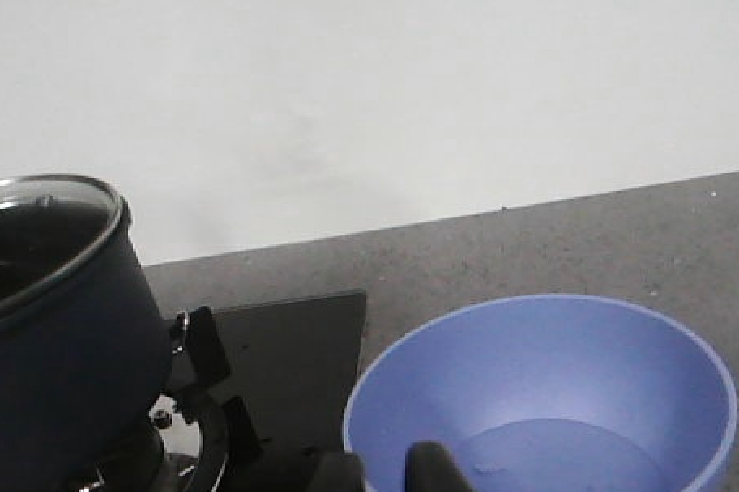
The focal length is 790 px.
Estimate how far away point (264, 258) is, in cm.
63.1
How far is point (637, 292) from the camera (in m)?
0.489
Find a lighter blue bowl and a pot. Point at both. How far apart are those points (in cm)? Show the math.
Lighter blue bowl: at (585, 413), depth ≈ 38.0 cm
Pot: at (17, 340), depth ≈ 30.3 cm
Gap across the image ≈ 23.9 cm
Depth gap = 38.0 − 30.3 = 7.7 cm
Distance = √(gap across the image² + depth gap²) = √(23.9² + 7.7²) = 25.1 cm
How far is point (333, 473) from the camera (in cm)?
10.0
